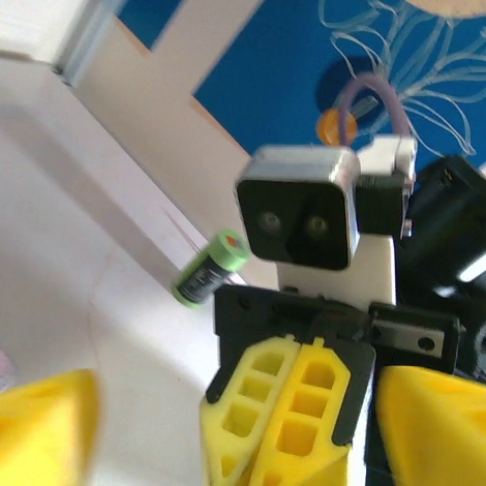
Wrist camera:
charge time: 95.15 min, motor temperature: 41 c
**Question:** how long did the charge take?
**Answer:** the charge took 95.15 minutes.

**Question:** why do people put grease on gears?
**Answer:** grease cuts down friction and wear so the gears run smoothly and last longer.

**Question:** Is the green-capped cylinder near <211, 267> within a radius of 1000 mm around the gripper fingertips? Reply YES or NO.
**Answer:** YES

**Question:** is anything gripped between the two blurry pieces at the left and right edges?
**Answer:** no, they're spread wide apart and not holding anything.

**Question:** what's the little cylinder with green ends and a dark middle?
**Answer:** a battery

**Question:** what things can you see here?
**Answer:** there's a small battery, yellow gripper parts with holes in them, a silver and black camera-like box, a purple cable, some pale stringy strands and a pale surface.

